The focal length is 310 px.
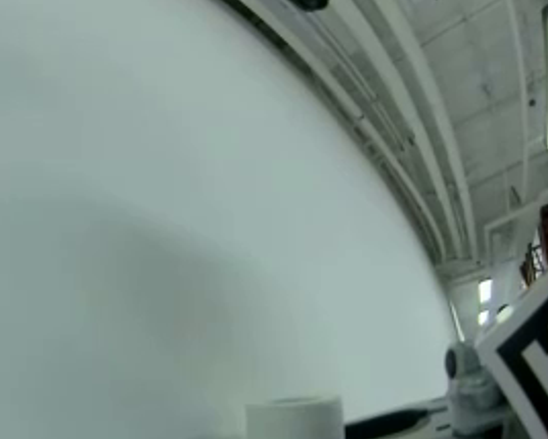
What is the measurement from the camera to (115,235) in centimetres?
21.5

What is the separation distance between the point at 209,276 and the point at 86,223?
0.412 ft

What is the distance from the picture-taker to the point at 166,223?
270 millimetres

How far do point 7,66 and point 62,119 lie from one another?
78mm

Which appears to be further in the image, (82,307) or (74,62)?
(74,62)

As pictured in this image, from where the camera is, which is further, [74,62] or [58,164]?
[74,62]

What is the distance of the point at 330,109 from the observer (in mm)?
1509

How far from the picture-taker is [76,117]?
0.245 meters

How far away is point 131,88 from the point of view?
13.30 inches

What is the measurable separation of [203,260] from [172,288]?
0.055 metres

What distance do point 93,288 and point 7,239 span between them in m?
0.066

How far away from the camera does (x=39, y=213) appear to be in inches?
6.73

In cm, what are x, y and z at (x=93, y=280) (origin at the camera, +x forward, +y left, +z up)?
(18.0, 11.8, -3.6)

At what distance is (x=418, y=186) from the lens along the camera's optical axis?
229.4 cm

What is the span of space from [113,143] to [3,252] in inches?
6.14

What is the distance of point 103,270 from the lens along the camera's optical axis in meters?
0.191

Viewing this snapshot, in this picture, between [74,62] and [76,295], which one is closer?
[76,295]

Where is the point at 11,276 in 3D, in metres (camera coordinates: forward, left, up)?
(0.133, 0.148, -0.024)

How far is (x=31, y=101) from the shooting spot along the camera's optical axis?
214 mm

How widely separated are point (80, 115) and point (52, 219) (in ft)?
0.405

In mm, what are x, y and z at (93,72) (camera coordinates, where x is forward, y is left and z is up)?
(299, 174, 171)
